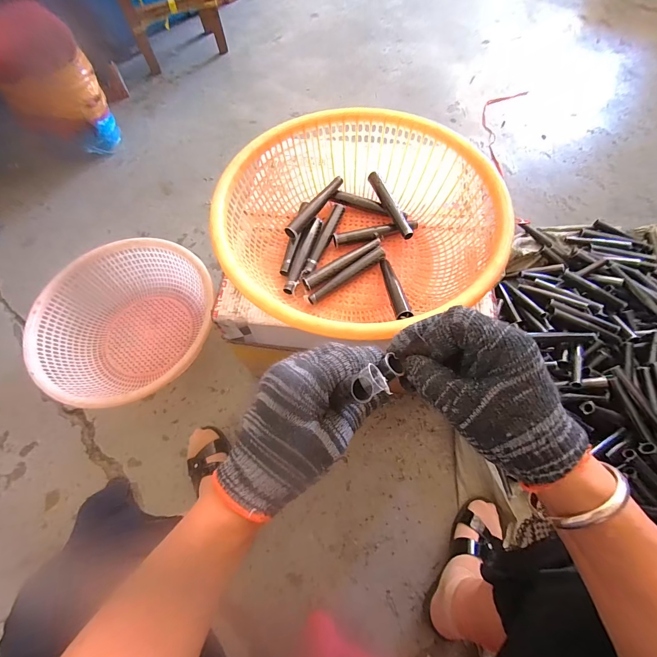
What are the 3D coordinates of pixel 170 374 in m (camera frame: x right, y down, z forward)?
(-0.330, 0.097, 0.685)

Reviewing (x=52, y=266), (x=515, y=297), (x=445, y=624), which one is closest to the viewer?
(x=445, y=624)

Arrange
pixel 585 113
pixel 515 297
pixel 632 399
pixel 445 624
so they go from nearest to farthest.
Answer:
1. pixel 445 624
2. pixel 632 399
3. pixel 515 297
4. pixel 585 113

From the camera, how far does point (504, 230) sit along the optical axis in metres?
0.427

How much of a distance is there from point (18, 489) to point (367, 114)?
3.304ft

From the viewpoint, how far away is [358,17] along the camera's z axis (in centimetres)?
140.0

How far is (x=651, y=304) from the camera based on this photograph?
2.496 ft

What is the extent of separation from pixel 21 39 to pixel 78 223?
456mm

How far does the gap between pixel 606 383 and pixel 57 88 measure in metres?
1.566

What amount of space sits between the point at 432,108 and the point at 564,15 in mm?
834

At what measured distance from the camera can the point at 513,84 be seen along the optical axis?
3.923ft

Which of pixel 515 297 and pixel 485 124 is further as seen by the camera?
pixel 485 124

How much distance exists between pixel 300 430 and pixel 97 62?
166.9 cm

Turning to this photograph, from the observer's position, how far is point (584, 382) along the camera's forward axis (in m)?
0.667

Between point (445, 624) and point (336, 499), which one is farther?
point (336, 499)

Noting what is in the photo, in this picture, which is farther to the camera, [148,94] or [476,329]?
[148,94]

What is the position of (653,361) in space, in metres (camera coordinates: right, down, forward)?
(0.674, 0.068, 0.680)

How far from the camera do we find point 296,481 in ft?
0.703

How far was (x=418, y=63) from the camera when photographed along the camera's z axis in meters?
1.241

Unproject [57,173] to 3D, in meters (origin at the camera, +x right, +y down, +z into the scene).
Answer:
(-0.877, -0.501, 1.059)

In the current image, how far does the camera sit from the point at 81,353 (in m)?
0.778

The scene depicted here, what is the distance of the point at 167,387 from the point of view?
777 millimetres

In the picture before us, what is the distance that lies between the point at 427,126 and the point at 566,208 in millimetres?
705
